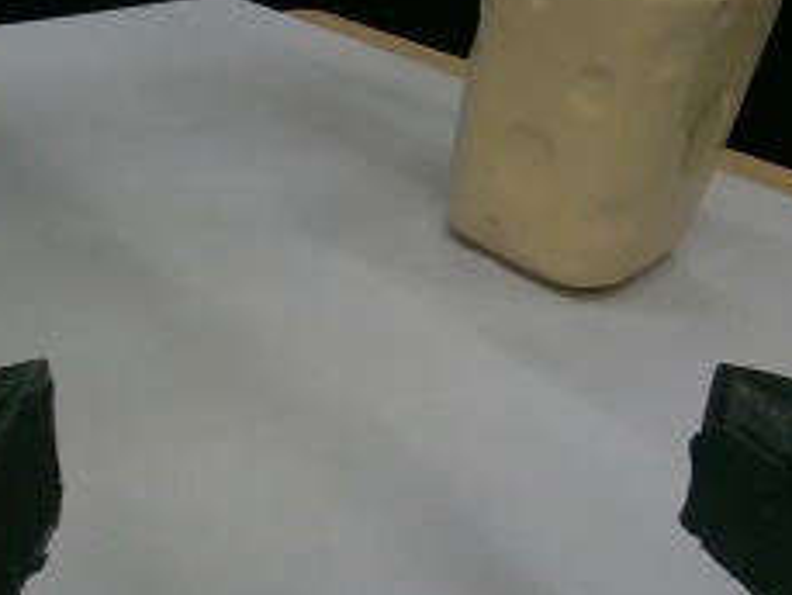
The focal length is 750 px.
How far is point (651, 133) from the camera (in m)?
0.250
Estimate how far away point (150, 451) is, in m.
0.215
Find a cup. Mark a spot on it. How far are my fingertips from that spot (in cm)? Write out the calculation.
Where the fingertips would meet: pixel (355, 403), depth ≈ 11.2 cm
Cup: pixel (606, 108), depth ≈ 24.9 cm
Ahead = object depth − fingertip depth = 24.9 − 11.2 = 13.7 cm
Right of the fingertips ≈ 9.4 cm
Down from the fingertips ≈ -9.0 cm
Total distance = √(ahead² + right² + down²) = √(13.7² + 9.4² + (-9.0)²) = 18.9 cm
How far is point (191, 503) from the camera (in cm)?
20.1
